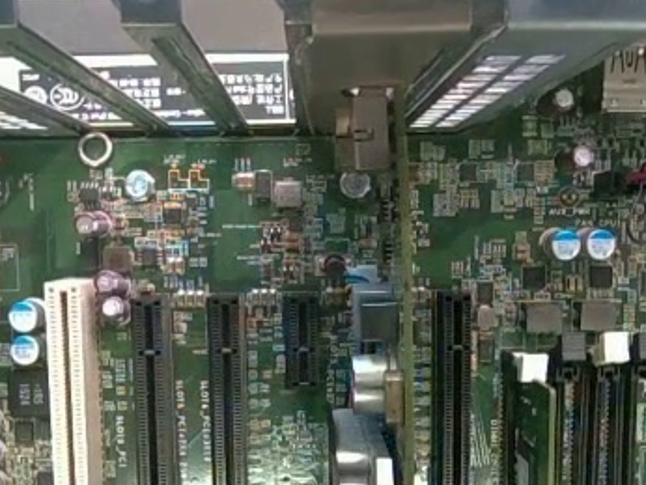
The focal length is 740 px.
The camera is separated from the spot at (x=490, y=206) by 20.3 cm.
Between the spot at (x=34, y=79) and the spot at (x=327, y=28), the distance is 6.9 cm.
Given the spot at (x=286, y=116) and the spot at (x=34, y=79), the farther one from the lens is the spot at (x=286, y=116).
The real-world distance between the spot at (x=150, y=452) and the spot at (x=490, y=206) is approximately 11.7 cm.
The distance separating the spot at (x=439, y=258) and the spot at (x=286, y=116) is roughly 5.7 cm.
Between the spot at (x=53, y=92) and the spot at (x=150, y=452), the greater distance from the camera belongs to the spot at (x=150, y=452).
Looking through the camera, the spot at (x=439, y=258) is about 20.4 cm away.
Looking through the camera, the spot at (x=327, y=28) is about 9.5 cm away.
